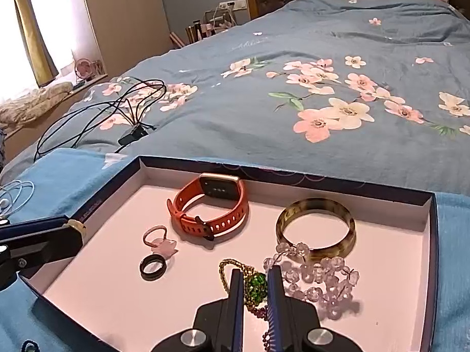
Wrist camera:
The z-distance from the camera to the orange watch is 29 cm.
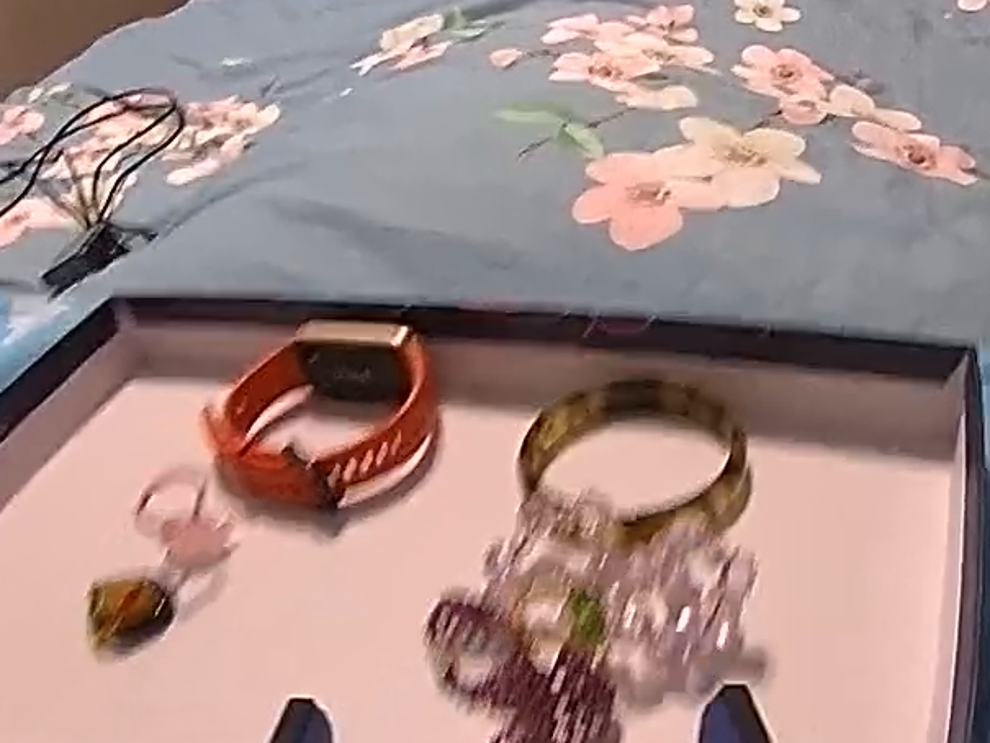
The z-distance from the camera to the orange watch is 31 cm.
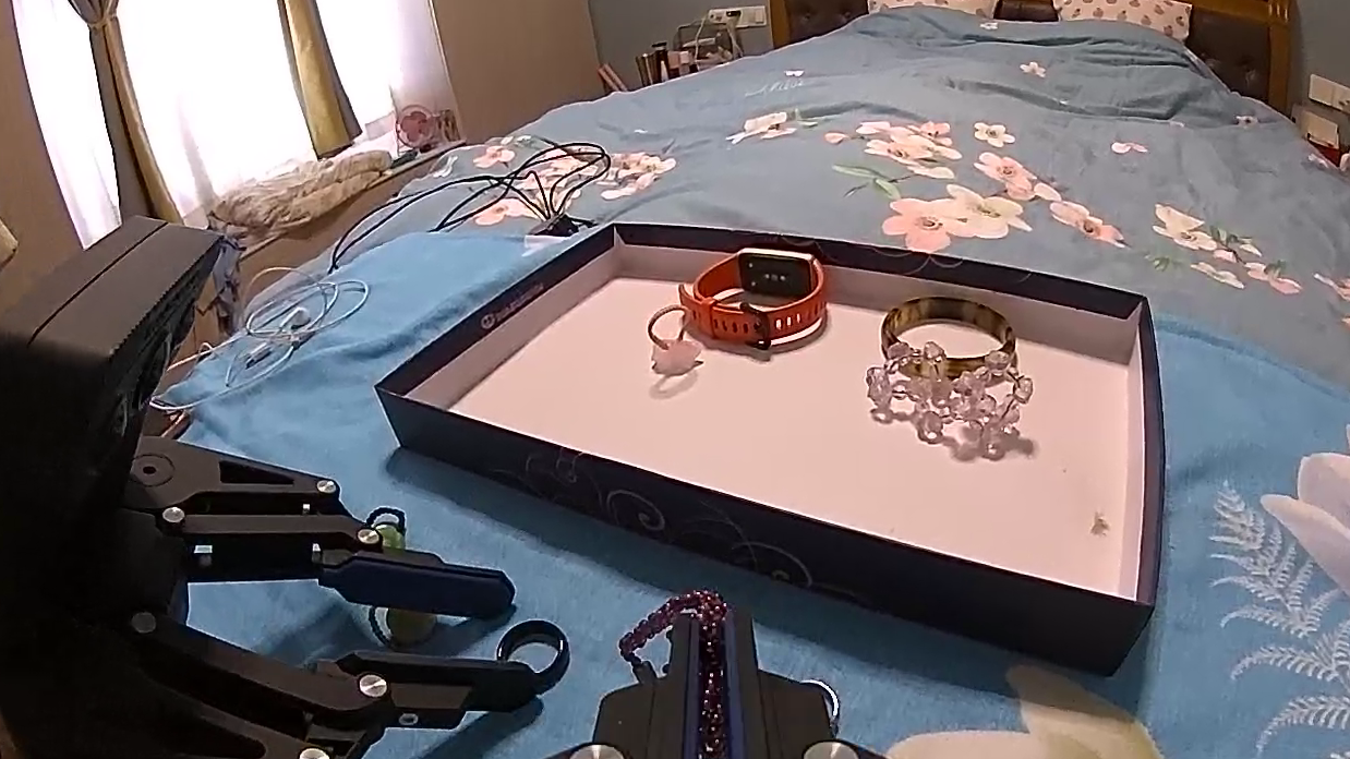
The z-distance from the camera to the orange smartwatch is 33 cm.
